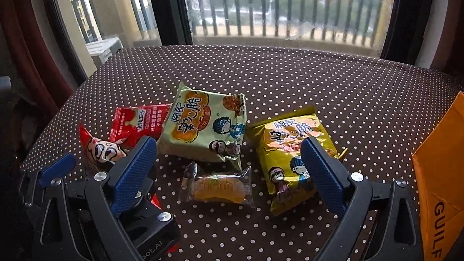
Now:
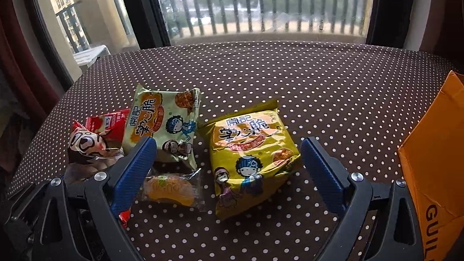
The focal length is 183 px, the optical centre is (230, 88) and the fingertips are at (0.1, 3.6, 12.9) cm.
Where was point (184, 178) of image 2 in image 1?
[238, 176]
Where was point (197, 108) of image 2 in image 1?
[245, 112]
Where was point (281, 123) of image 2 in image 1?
[322, 126]
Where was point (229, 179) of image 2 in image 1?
[286, 177]
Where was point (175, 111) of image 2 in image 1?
[223, 112]
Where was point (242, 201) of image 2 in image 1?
[297, 196]
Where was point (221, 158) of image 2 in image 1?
[275, 158]
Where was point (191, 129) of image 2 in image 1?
[240, 132]
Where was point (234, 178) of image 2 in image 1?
[289, 176]
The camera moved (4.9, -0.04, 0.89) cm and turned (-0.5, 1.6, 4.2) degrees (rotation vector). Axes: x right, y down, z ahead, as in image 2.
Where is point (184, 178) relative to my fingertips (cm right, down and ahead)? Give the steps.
In image 1: (238, 176)
Lens distortion: too large to triangulate
Depth by eye: about 14.1 cm
Right of the camera: about -3.9 cm
Down from the camera: about 7.7 cm
Offset = (right, down, depth) - fingertips = (-3.9, 7.7, 14.1) - (0.1, 3.6, 12.9) = (-4.0, 4.1, 1.2) cm
If I closed now, would that point be between the fingertips? no
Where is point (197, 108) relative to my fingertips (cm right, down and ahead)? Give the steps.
In image 1: (245, 112)
Lens distortion: small
Corrected for the turn = (245, 112) rotated by (0.5, -1.6, -4.2) degrees = (242, 109)
Parallax in x = 242 - 197 = 45 px
Pixels from centre = 242 - 230 = 12 px
Depth = (focal length * move right - pixels from centre * move ahead) / parallax = (183 * 4.9 - 12 * 0.89) / 45 = (896.7 - 10.68) / 45 = 886.02 / 45 = 19.7 cm
Right of the camera = (x - centre x) * depth / focal length = (197 - 230) * 19.7 / 183 = -3.6 cm
Down from the camera = (y - centre y) * depth / focal length = (108 - 88) * 19.7 / 183 = 2.2 cm
Offset = (right, down, depth) - fingertips = (-3.6, 2.2, 19.7) - (0.1, 3.6, 12.9) = (-3.7, -1.4, 6.8) cm
If I closed now, would that point be between the fingertips? no
